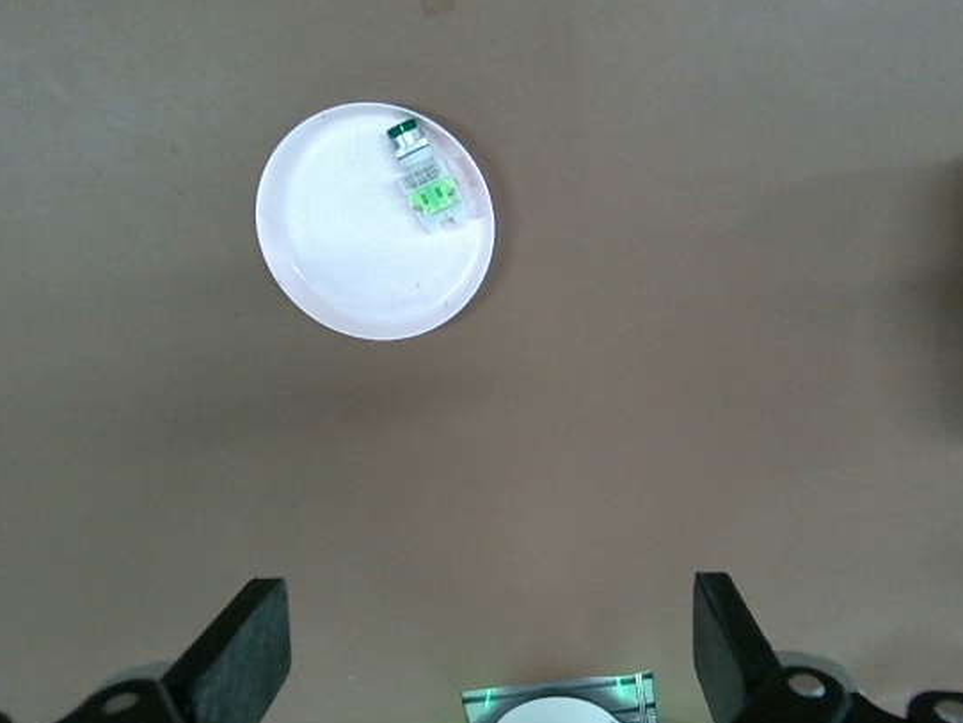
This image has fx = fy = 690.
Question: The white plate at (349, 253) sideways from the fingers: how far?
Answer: 144 millimetres left

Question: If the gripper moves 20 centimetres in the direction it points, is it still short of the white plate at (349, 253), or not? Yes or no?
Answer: yes

